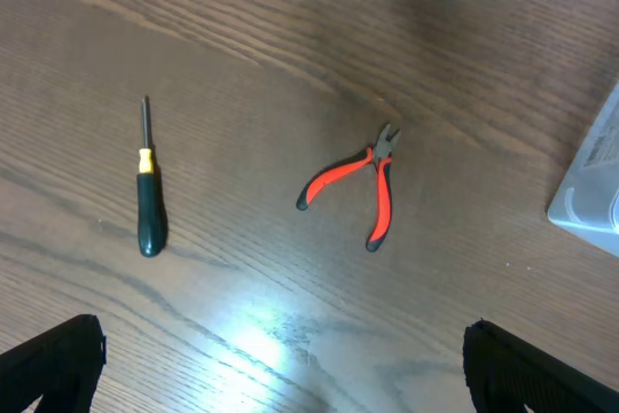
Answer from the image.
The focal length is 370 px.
[request] Question for the scene: gripper goes 370 millimetres ahead in its facing direction — is the screwdriver at (150, 231) still beyond it? (Y/N)
[reply] N.
[request] Lateral offset, tool tip to the container at (598, 208)? A rough figure will do. Spell it out.
[reply] Right by two hundred twelve millimetres.
[request] What is the distance that the fingertips are from the pliers at (375, 155)? A rough figure will do. Spell it out.
[reply] Two hundred fifty-nine millimetres.
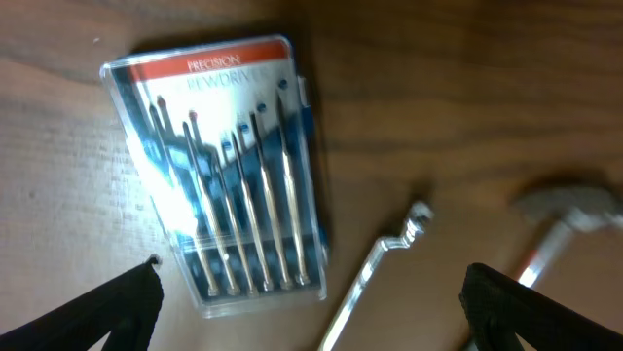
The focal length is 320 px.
[request] Question for the scene: gripper goes 94 millimetres ahead in its facing direction — is the screwdriver at (208, 208) still beyond it? (Y/N)
[reply] N.
[request] Lateral offset, tool tip to the screwdriver at (208, 208)? A rough figure will do. Spell it out.
[reply] Left by fifty millimetres.
[request] What is the distance that the fingertips are from the hammer at (585, 206)? A rough figure will do. Spell it out.
[reply] One hundred sixty-five millimetres.
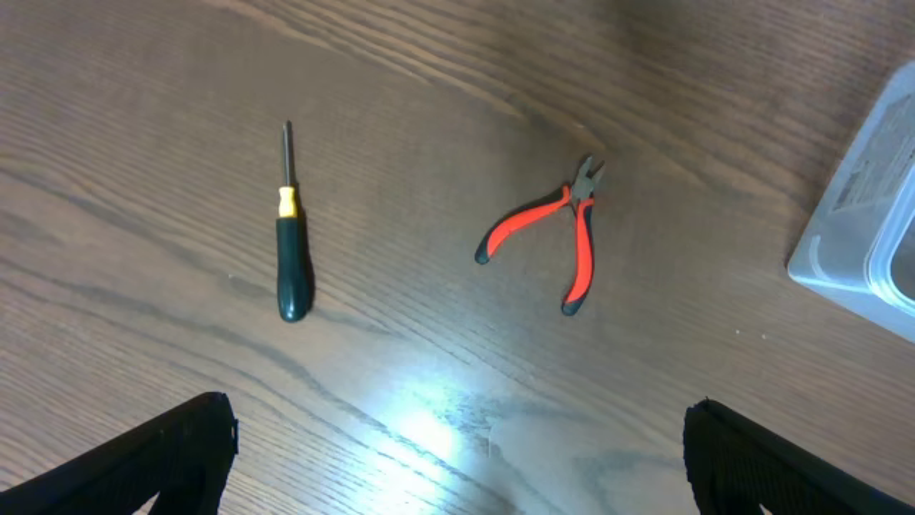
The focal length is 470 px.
[request] Question for the scene: gripper goes 400 millimetres ahead in its facing direction — is the pliers at (574, 195) still beyond it? (Y/N)
[reply] N.
[request] Lateral offset, tool tip to the screwdriver at (293, 288)? A rough figure will do. Spell it out.
[reply] Left by one hundred twenty millimetres.
[request] What is the distance that the fingertips are from the container at (852, 259)? A rough figure will do. Spell it out.
[reply] Two hundred sixty-three millimetres.
